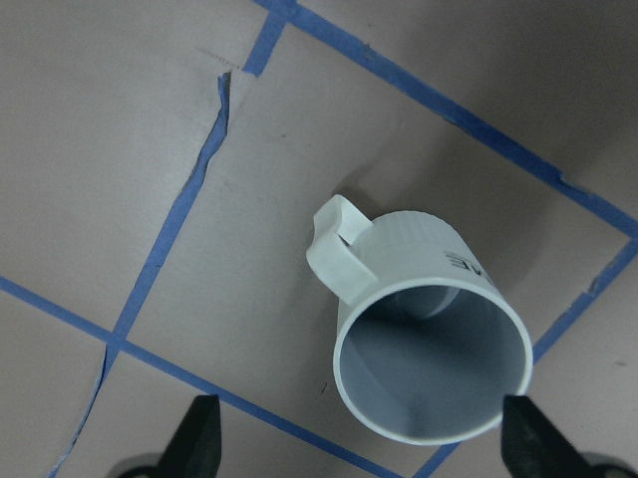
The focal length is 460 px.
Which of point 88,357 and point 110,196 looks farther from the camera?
point 88,357

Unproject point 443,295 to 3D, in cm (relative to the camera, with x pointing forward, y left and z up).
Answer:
(28.6, -7.4, -3.5)

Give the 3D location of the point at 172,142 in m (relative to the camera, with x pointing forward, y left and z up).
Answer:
(0.264, 0.086, 0.055)

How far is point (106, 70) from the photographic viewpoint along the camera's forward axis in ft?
0.82

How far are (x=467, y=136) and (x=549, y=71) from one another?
52 mm

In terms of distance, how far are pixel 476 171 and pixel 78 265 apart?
253 millimetres

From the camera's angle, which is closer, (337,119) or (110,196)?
(337,119)

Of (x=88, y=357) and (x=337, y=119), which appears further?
(x=88, y=357)

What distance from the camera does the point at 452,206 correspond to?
0.883ft

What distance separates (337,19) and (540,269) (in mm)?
187

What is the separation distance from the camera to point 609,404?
1.032 feet

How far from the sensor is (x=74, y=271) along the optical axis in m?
0.30

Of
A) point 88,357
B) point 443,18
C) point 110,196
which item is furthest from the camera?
point 88,357

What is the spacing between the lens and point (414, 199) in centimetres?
26.9

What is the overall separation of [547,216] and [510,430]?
165 mm

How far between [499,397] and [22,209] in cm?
29.1

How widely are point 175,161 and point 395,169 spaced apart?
127mm

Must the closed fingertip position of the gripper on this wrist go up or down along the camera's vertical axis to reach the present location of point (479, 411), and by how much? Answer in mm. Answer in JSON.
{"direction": "down", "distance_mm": 23}

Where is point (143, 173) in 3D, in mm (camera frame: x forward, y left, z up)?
(271, 106, 38)

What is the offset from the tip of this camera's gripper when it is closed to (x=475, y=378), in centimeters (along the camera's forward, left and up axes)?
(7.2, -6.5, -1.3)

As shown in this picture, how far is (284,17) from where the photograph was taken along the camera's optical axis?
23.7 centimetres

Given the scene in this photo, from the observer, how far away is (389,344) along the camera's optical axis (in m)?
0.27

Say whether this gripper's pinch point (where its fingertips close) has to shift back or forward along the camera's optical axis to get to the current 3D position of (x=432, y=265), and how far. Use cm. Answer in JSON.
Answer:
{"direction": "forward", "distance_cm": 3.6}

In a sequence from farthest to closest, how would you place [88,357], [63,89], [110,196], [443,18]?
[88,357]
[110,196]
[63,89]
[443,18]

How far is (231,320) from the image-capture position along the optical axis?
12.01 inches

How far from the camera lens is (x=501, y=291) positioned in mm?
288

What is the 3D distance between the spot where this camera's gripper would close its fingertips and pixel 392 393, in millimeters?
79
